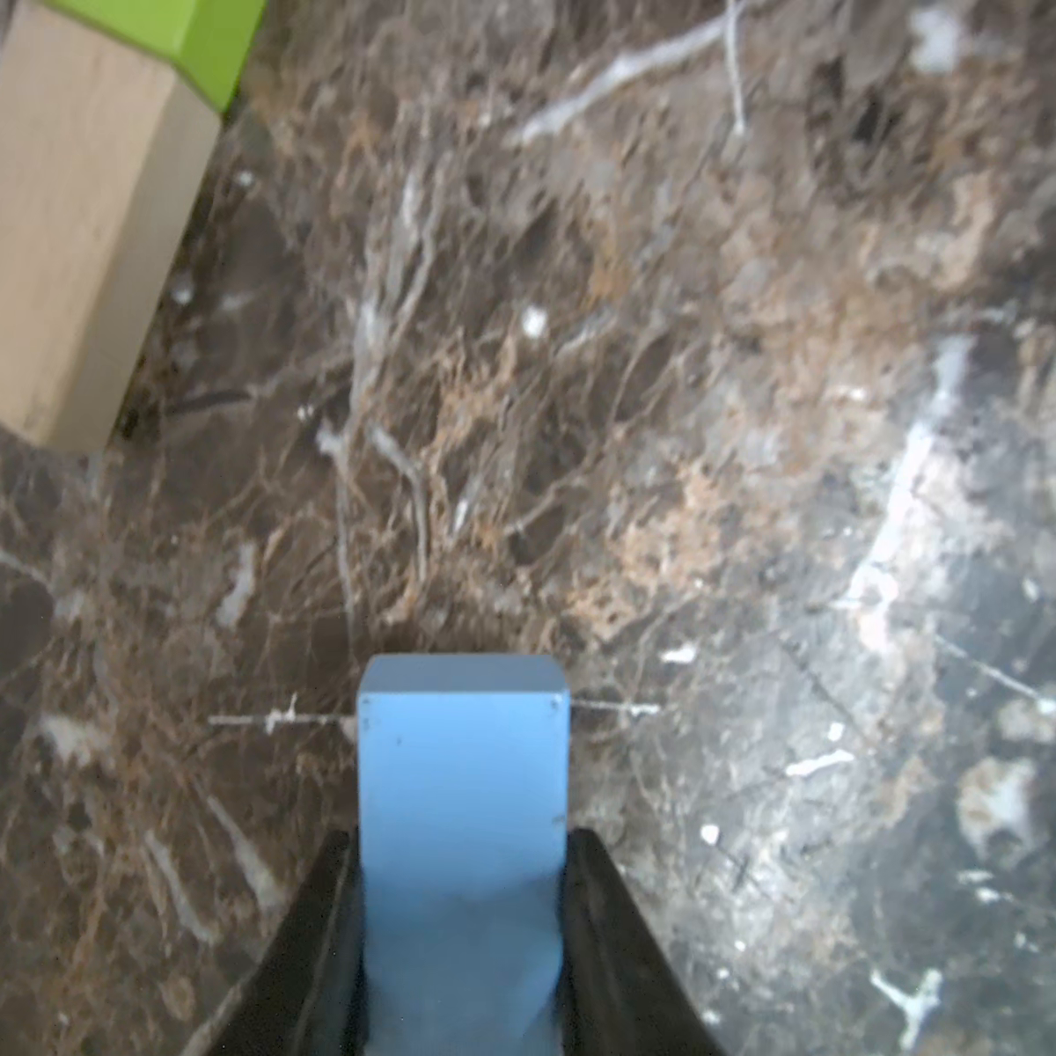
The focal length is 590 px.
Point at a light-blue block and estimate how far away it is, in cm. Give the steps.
Pixel: (463, 720)
Opposite edges: (361, 855), (564, 855)
Apparent size = 564 - 361 = 203 px
Physical size ≈ 2.9 cm
Depth = focal length · physical size / apparent size = 590 · 2.9 / 203 = 8.4 cm
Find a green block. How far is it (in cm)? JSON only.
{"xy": [194, 34], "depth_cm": 8.9}
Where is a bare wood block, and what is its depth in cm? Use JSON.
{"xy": [93, 141], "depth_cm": 9.1}
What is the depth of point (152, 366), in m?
0.108
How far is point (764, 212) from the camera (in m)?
0.091
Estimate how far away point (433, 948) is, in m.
0.083
